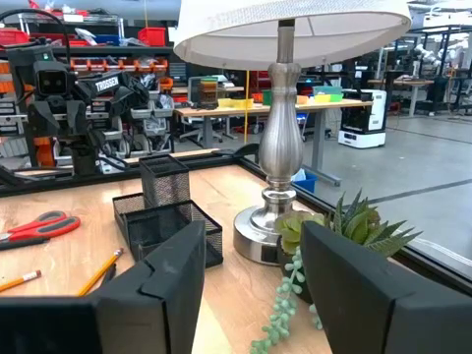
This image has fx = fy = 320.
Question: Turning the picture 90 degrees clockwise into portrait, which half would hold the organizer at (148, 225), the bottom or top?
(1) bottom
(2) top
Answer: (2)

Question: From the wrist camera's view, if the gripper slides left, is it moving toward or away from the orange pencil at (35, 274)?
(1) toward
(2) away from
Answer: (1)

